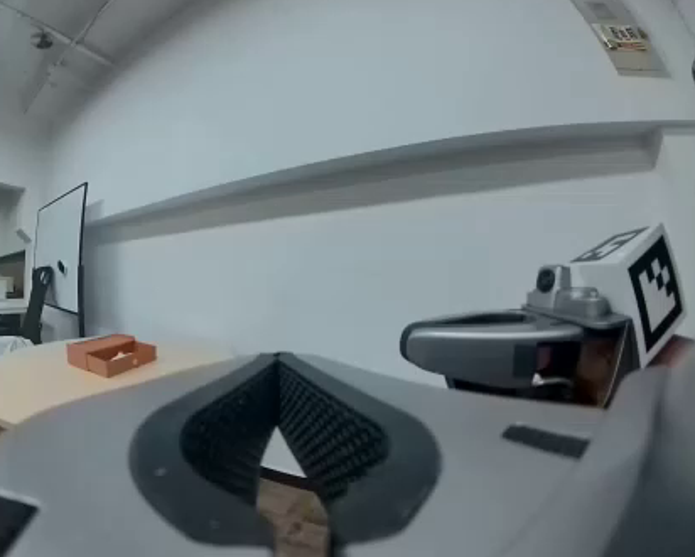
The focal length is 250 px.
Operator: At which pixel can you see the whiteboard, and how far away, in cm?
Robot: (63, 248), 106.8 centimeters
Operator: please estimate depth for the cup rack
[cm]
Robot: This image doesn't seem to have a cup rack in it.
